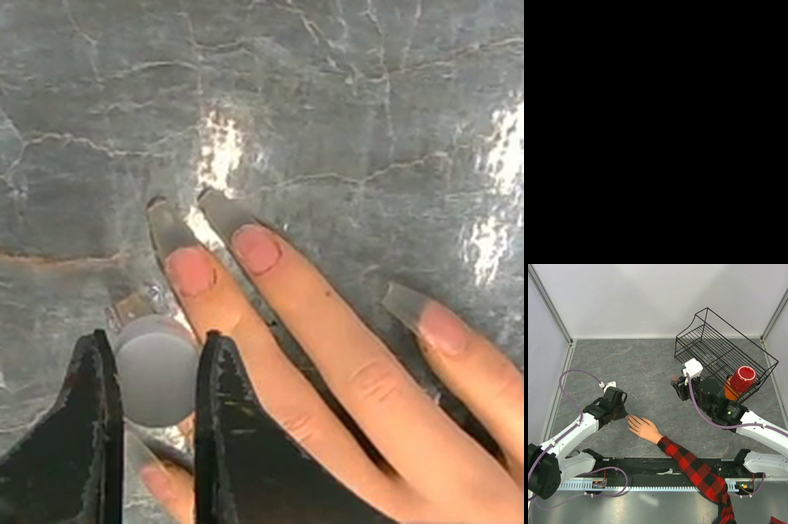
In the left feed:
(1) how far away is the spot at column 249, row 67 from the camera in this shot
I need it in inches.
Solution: 7.6 inches.
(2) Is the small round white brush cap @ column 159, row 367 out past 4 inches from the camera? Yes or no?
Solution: Yes.
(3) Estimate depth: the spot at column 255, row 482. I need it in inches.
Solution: 3.2 inches.
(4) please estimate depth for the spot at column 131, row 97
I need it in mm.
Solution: 186 millimetres.
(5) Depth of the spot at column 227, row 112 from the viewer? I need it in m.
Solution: 0.194 metres.
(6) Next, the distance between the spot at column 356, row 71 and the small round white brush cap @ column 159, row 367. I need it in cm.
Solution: 9.8 centimetres.
